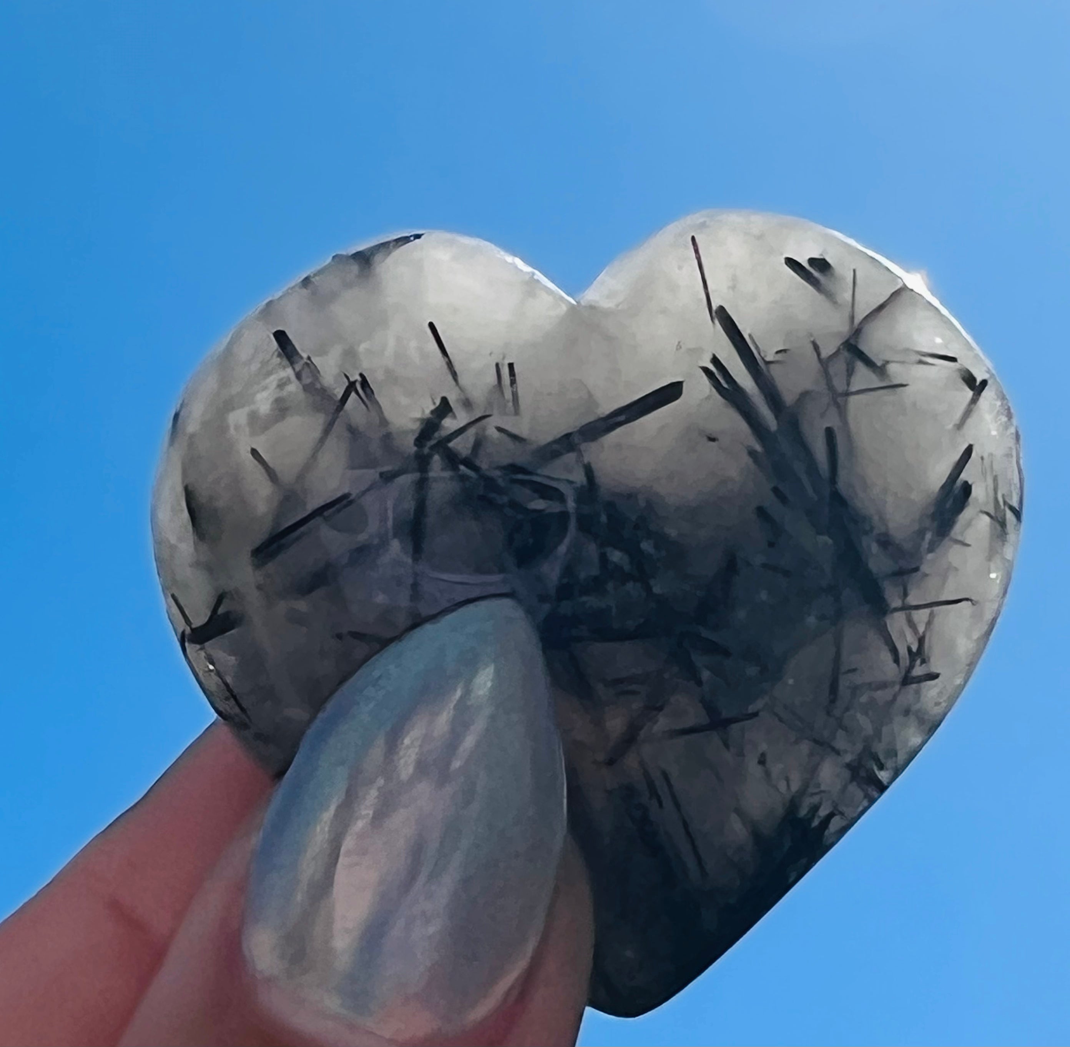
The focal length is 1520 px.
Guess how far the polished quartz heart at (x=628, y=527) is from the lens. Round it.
3 in
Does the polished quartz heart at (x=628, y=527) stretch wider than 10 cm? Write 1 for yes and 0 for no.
0
